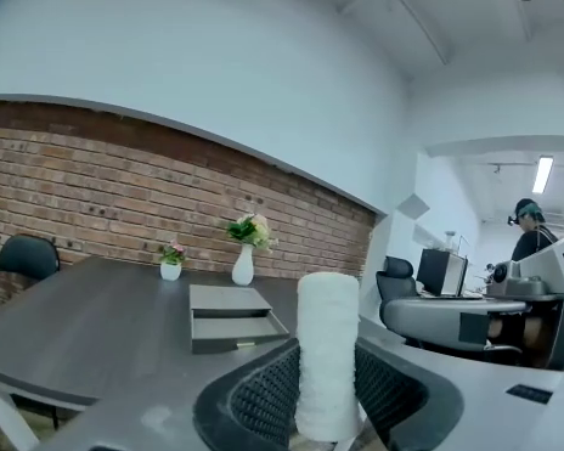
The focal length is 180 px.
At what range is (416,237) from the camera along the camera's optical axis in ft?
5.598

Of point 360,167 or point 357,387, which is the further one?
point 360,167

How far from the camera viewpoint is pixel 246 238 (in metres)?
0.848

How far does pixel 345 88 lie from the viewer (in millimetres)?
1156

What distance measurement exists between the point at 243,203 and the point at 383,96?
1.549m

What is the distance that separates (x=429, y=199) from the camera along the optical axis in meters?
1.348

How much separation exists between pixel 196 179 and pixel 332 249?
991 millimetres

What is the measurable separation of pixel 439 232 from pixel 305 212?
208.2 centimetres

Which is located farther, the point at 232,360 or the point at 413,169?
the point at 413,169

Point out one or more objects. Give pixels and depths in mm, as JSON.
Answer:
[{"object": "flat grey box", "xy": [233, 315], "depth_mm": 496}, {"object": "white cylindrical roll", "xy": [327, 351], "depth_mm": 75}]

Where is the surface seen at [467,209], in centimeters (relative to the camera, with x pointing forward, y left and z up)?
(270.2, -383.3, 48.4)

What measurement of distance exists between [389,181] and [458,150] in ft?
2.326

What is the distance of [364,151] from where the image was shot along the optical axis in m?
1.258

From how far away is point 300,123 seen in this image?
1.020 meters

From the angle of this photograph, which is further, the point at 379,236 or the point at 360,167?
the point at 379,236

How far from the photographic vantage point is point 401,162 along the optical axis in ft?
4.581

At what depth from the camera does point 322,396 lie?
6.7 centimetres

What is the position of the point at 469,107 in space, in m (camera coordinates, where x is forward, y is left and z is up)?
(0.943, -1.492, 1.097)
